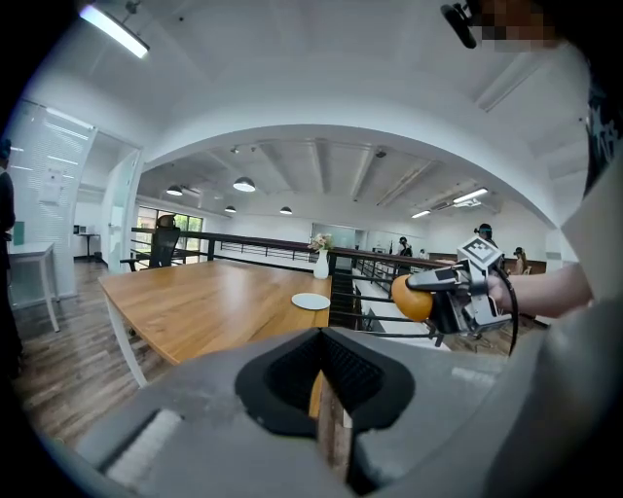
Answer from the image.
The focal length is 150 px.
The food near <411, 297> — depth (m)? Looks like 0.219m.
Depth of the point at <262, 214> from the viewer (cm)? Somewhere near 603.6cm.
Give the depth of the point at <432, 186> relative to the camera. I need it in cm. Maybe 348.9cm.
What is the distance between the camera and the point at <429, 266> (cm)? It's about 110.3cm away.
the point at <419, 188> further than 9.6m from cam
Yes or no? no
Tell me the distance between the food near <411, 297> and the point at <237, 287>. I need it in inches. roughly 26.2in
